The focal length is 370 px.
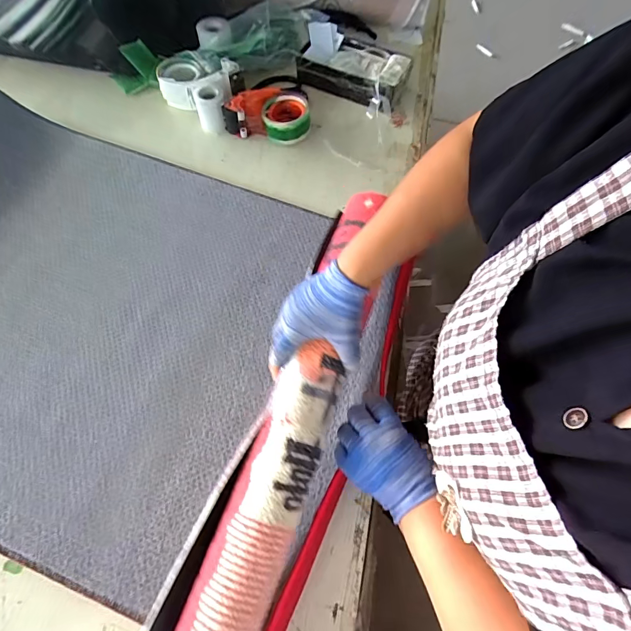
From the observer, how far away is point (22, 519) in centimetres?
42.5

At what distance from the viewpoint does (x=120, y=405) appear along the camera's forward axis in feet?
1.595

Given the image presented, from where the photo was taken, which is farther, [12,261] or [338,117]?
[338,117]

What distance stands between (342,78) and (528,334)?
0.633 m

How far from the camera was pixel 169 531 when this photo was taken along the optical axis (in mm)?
432

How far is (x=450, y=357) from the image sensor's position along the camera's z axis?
287mm

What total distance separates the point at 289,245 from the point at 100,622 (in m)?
0.520

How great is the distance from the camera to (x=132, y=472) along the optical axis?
0.454 metres

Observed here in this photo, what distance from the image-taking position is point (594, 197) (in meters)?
0.211

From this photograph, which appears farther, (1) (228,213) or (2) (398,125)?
(2) (398,125)

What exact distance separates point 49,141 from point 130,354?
1.373ft

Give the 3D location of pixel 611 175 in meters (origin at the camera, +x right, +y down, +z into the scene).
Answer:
(0.162, -0.077, 0.204)

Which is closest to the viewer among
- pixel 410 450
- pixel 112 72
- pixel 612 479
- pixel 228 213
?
pixel 612 479

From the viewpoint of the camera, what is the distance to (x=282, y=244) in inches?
23.67

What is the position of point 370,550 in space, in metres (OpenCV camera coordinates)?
(0.065, 0.281, 0.445)

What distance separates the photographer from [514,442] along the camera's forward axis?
22.2 centimetres

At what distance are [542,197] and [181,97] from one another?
25.31 inches

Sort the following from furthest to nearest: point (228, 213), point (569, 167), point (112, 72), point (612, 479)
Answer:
point (112, 72) → point (228, 213) → point (569, 167) → point (612, 479)

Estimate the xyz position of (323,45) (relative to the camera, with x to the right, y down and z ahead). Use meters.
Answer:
(0.016, -0.518, 0.715)

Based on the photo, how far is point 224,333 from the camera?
53.6cm

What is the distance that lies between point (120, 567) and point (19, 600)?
0.344 ft

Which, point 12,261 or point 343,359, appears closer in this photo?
point 343,359

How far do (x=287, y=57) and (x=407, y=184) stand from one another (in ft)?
1.536
